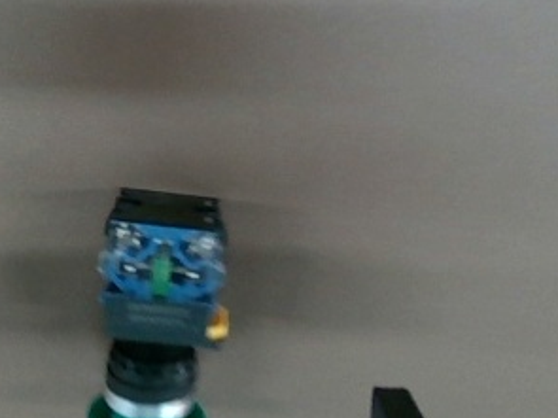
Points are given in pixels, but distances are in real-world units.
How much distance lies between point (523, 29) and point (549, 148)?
0.131ft

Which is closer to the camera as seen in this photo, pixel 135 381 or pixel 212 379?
pixel 135 381

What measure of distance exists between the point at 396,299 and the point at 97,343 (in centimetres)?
10.3

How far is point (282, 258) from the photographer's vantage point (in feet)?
0.806

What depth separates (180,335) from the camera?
22.1 cm

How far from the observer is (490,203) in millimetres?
245

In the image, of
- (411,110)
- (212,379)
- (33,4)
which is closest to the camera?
(33,4)

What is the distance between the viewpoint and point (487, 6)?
22.1 cm

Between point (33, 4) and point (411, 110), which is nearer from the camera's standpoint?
point (33, 4)

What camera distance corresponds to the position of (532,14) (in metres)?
0.223

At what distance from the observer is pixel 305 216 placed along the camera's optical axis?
0.790 feet

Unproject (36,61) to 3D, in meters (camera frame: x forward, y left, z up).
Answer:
(0.214, 0.074, 0.045)

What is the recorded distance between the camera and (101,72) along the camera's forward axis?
0.217 meters

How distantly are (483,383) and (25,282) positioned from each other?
0.531 ft

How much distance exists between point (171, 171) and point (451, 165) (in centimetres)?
8.9

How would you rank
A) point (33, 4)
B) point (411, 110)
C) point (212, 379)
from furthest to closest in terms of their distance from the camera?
point (212, 379) > point (411, 110) > point (33, 4)

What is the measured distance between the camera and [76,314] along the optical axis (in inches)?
9.73

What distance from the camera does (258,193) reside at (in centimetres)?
23.6

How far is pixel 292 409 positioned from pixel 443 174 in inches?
3.88

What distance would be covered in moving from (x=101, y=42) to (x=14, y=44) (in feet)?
0.087

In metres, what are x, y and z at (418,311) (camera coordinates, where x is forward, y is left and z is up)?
(0.257, -0.047, -0.034)

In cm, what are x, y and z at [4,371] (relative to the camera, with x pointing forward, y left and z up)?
(25.2, 9.6, -5.6)

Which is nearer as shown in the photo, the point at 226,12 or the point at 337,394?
the point at 226,12
